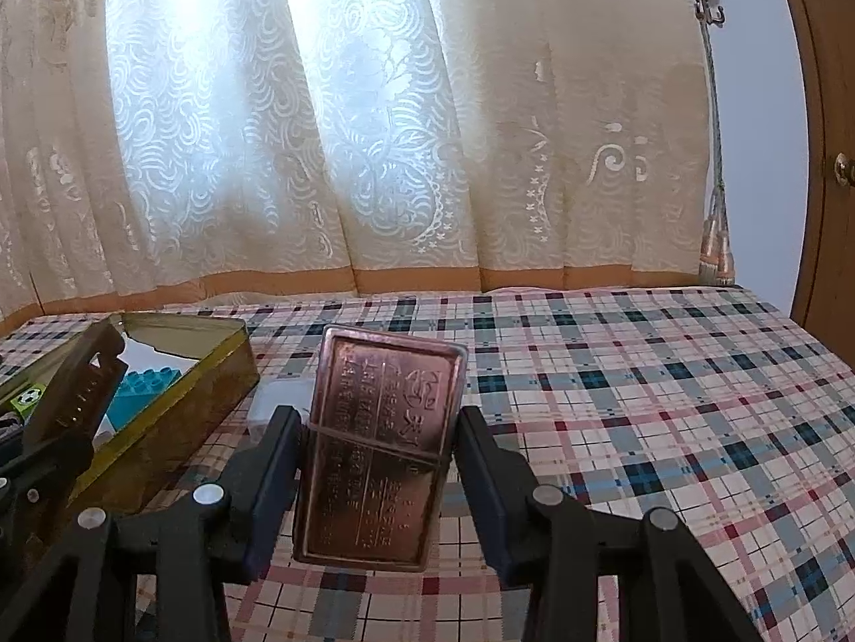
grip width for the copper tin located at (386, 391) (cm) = 4.0
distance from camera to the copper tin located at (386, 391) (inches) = 4.5
